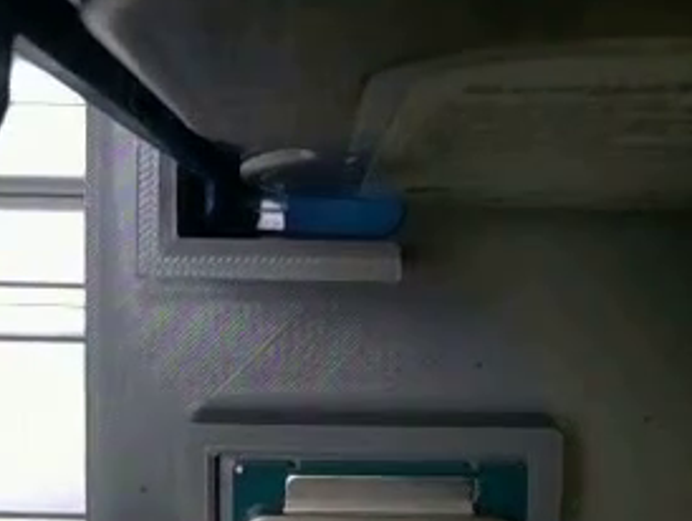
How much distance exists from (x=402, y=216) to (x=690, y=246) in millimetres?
46

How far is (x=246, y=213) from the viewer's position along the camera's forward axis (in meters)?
0.149

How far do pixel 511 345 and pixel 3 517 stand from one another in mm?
89

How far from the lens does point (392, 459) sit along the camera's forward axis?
14.9cm

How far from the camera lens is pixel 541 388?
159mm

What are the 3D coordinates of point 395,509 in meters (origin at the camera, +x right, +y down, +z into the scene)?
(0.007, 0.036, 0.143)

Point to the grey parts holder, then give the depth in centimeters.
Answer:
(377, 438), 14.9 centimeters

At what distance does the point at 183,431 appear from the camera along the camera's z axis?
152 mm

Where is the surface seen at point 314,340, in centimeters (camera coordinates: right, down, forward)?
(-0.5, 1.3, 15.6)

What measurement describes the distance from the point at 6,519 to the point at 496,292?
9.0 centimetres

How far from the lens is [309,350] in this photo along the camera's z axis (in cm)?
15.6

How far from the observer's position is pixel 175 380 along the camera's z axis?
15.6 cm

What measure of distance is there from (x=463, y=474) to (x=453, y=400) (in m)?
0.013

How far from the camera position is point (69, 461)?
0.163m

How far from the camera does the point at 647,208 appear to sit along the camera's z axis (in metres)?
0.154
